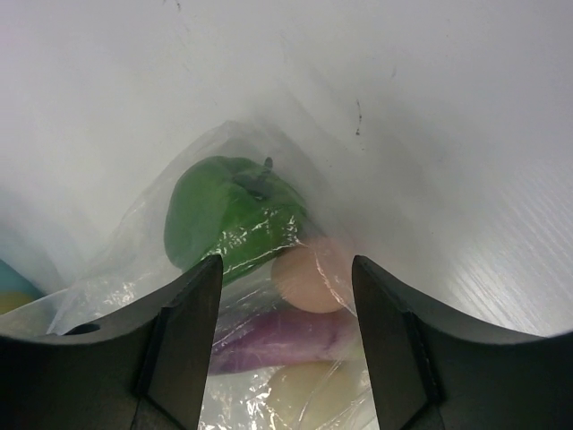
### Distance from the jaw tips to the green pepper at pixel (234,210) along the approach axis?
a. 44 mm b. 95 mm
a

### how far sideways is the green pepper at pixel (234,210) from the tool tip
a. 28 mm right b. 28 mm left
b

### Check whether the purple eggplant sits less than 40 mm away from the jaw tips.
a. No b. Yes
a

